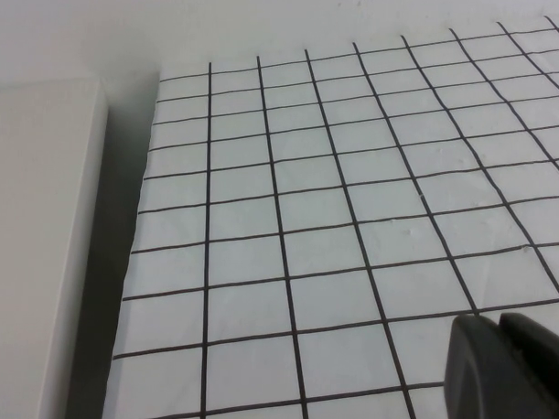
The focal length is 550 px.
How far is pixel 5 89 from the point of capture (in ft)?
1.889

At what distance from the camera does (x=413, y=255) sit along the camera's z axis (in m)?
0.346

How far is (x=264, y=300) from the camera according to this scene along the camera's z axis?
12.94 inches

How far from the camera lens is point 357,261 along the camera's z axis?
347 mm

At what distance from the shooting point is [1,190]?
1.440ft

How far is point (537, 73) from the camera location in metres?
0.500

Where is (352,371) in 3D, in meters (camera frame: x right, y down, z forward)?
(0.038, 0.084, 0.287)

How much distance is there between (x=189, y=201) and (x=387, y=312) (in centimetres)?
17.1

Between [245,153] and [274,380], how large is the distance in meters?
0.213

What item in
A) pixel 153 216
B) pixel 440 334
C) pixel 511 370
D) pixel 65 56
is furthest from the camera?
pixel 65 56

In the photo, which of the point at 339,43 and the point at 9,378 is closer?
the point at 9,378

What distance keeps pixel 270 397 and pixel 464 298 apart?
12.5cm

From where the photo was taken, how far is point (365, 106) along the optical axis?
0.488 metres

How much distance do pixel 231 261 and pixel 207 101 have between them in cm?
21.7

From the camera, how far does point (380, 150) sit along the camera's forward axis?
0.436 meters

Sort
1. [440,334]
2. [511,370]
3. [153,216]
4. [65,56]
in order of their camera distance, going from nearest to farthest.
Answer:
1. [511,370]
2. [440,334]
3. [153,216]
4. [65,56]

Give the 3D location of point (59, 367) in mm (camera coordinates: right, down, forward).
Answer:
(-126, 91, 316)

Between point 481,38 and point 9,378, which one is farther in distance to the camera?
point 481,38

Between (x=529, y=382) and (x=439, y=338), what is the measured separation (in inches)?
8.86

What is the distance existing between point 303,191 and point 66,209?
0.178 m

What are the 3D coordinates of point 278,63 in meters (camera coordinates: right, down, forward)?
(-0.001, -0.149, 0.565)

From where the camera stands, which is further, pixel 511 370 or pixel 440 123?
pixel 440 123

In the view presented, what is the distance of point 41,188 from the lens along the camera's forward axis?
43.8cm
